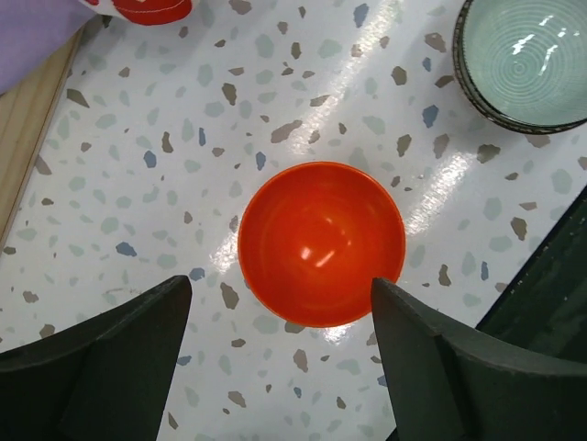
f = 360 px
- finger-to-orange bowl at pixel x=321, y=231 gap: 14 centimeters.
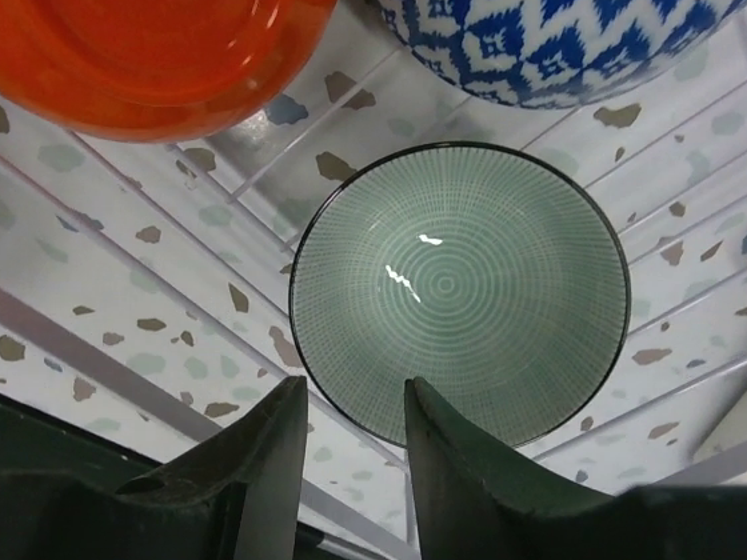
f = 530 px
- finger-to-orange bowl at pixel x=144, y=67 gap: 9 centimeters.
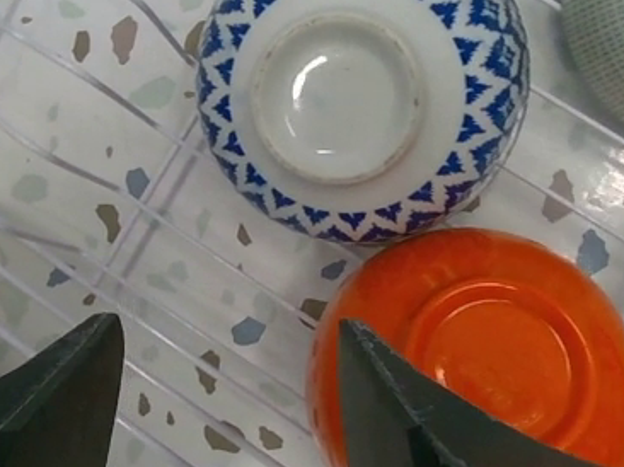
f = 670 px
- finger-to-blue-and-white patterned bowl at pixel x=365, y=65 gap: 8 centimeters.
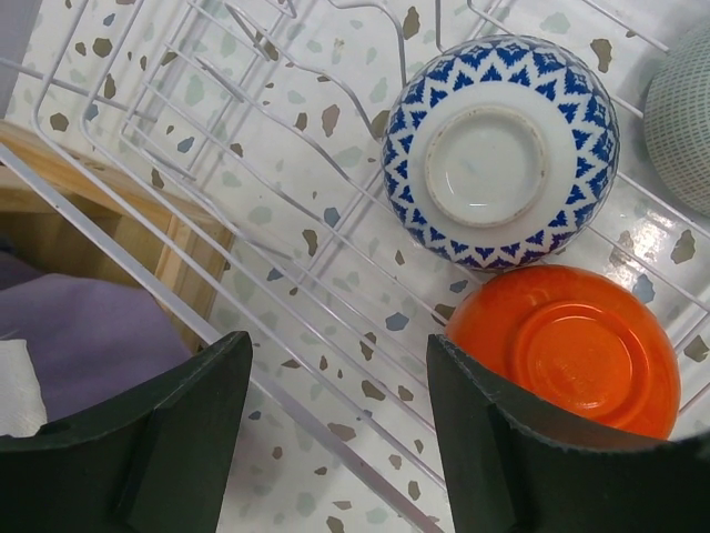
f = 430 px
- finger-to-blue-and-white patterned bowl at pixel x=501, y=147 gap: 10 centimeters.
